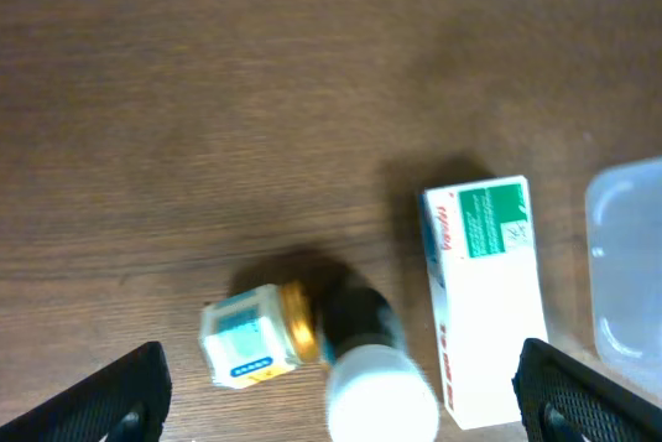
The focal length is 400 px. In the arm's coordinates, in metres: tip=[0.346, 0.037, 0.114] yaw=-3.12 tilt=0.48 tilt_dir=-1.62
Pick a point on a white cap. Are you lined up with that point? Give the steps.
White cap: pixel (382, 405)
Spot straight below the gripper: (337, 309)
Gap right in the image ≈ 0.012 m
Gap up in the image ≈ -0.016 m
Image right, in the arm's axes = (cos(yaw), sin(yaw)) = (cos(-3.12), sin(-3.12)) = (-1.000, -0.022)
Image up, in the arm's axes = (-sin(yaw), cos(yaw)) = (0.022, -1.000)
Move = gap right × image right + gap up × image up = 0.012 × (-1.000, -0.022) + (-0.016) × (0.022, -1.000) = (-0.012, 0.016) m
Goal = tip + move = (0.346, 0.037) + (-0.012, 0.016) = (0.334, 0.053) m
Distance to move = √((-0.012)² + 0.016²) = 0.02000 m
Lined up (within 0.02 m)? 0.02000 ≥ 0.02, so no
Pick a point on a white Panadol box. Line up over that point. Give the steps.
White Panadol box: pixel (478, 235)
Spot straight below the gripper: (337, 309)
Gap right in the image ≈ 0.069 m
Gap up in the image ≈ 0.029 m
Image right, in the arm's axes = (cos(yaw), sin(yaw)) = (cos(-3.12), sin(-3.12)) = (-1.000, -0.022)
Image up, in the arm's axes = (-sin(yaw), cos(yaw)) = (0.022, -1.000)
Move = gap right × image right + gap up × image up = 0.069 × (-1.000, -0.022) + 0.029 × (0.022, -1.000) = (-0.068, -0.031) m
Goal = tip + move = (0.346, 0.037) + (-0.068, -0.031) = (0.278, 0.006) m
Distance to move = √((-0.068)² + (-0.031)²) = 0.075 m
Lined up before moving (within 0.02 m)? 0.075 ≥ 0.02, so no
